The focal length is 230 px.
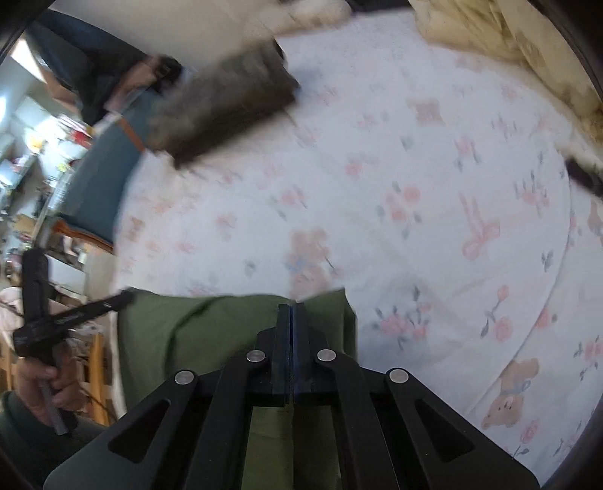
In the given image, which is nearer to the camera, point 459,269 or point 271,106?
point 459,269

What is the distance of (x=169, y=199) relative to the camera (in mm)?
412

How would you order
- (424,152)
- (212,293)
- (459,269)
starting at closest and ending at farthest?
(459,269) → (424,152) → (212,293)

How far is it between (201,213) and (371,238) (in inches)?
10.31

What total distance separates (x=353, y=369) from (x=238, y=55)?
1.610ft

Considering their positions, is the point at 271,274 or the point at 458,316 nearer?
the point at 458,316

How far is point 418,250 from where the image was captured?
0.580 feet

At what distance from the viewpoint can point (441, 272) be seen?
16.0 centimetres

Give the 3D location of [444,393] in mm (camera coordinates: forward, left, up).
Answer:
(123, -114, -107)

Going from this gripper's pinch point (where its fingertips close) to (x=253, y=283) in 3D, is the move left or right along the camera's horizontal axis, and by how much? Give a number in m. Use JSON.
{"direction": "left", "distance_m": 0.043}

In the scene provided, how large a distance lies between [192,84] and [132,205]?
313 mm

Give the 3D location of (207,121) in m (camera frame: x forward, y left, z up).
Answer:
(0.337, 0.148, 0.222)

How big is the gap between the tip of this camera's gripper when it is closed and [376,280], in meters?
0.090

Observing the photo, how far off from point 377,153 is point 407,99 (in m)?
0.122

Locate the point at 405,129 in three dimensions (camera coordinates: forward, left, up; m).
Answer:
(0.228, -0.135, 0.146)

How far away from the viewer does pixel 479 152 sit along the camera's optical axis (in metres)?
0.173

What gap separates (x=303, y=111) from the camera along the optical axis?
32.7 cm

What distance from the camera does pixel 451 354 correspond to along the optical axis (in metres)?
0.132

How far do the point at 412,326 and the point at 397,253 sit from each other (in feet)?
0.206

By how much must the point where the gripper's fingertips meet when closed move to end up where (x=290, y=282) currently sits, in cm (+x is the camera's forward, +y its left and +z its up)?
(9.7, 0.4, 0.5)

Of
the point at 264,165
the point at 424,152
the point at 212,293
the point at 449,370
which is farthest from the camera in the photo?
the point at 264,165

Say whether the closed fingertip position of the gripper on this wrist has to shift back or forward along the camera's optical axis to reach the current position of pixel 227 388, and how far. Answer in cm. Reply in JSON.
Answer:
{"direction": "back", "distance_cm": 7.0}

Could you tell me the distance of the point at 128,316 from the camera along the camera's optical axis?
209 millimetres

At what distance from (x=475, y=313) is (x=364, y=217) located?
13.5 cm

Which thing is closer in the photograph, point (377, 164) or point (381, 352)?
point (381, 352)

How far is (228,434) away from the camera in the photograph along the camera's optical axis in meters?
0.042

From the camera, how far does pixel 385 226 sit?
0.200 meters
